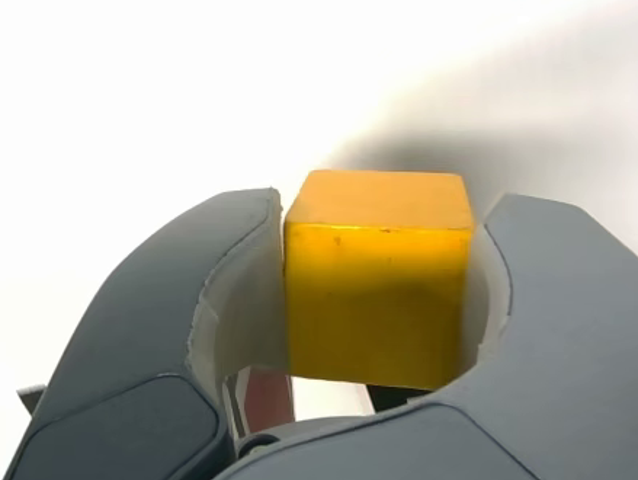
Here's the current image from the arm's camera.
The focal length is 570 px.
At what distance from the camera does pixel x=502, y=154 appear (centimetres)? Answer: 24.2 cm.
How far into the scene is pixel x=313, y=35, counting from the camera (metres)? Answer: 0.229 m.
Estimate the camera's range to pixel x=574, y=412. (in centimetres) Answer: 6.4 cm.
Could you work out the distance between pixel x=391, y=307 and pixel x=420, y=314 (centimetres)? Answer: 0.6 cm.
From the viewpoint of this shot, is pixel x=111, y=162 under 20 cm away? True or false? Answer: False.
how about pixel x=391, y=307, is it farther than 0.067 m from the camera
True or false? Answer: True.
